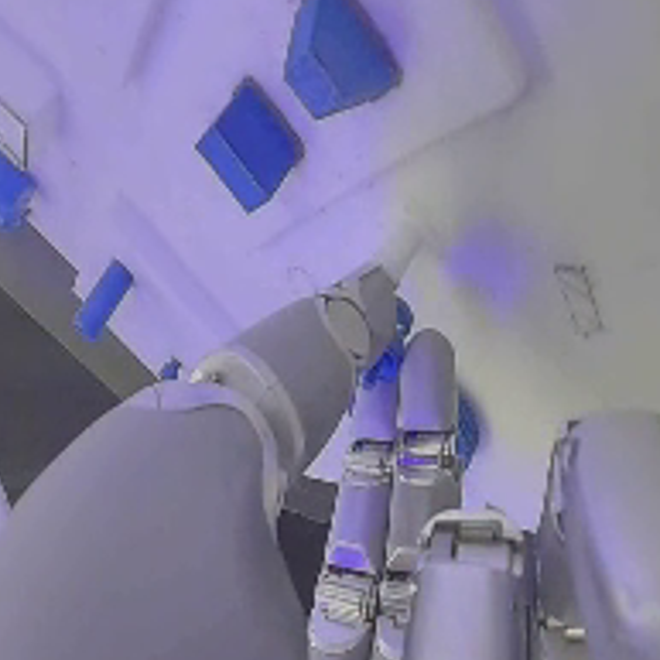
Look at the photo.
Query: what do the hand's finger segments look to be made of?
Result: grey plastic or metal
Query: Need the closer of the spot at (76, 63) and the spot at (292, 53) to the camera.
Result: spot at (292, 53)
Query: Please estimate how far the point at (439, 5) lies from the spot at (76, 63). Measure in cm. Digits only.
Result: 13.2
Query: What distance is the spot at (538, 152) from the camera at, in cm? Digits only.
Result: 9.9
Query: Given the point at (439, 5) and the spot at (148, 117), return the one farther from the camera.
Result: spot at (148, 117)
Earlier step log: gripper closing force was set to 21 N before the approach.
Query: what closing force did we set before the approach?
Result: The closing force was set to 21 N.
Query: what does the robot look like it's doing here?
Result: It seems to be grasping or handling a small item with its fingers over a pale surface.
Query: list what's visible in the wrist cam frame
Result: robot fingers, several blue objects, pale work surface
